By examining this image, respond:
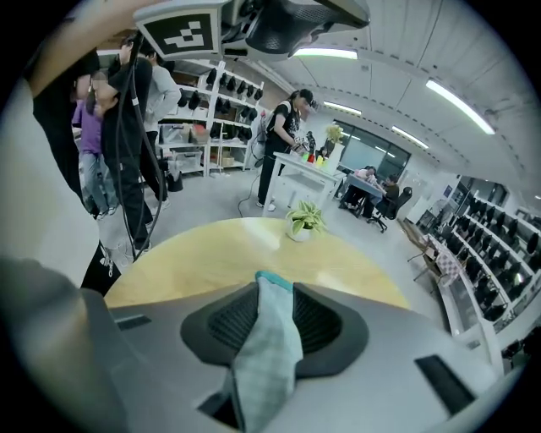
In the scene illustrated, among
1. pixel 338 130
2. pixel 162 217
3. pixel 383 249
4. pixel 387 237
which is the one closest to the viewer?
pixel 338 130

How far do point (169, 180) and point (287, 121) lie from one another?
171.9 cm

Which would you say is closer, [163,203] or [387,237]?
[163,203]

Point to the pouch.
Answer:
(267, 347)

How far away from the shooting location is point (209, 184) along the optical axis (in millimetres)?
2058

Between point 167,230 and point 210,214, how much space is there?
1.757 feet

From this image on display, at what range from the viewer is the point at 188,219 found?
1321 mm

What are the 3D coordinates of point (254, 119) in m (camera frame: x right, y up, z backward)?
(-0.399, 2.226, -2.381)

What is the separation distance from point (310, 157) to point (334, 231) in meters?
1.25

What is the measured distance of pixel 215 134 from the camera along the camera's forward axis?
75.66 inches

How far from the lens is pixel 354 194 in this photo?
2764 mm

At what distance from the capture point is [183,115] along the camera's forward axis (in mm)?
1338

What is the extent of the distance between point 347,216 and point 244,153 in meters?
2.74

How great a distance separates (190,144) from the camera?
1664mm

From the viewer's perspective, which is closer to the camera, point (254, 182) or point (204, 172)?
point (204, 172)

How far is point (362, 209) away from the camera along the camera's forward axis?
2.50 metres

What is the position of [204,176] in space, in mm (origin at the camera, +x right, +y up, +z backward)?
(-1335, 857, -2235)

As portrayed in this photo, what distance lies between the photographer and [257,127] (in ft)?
8.42
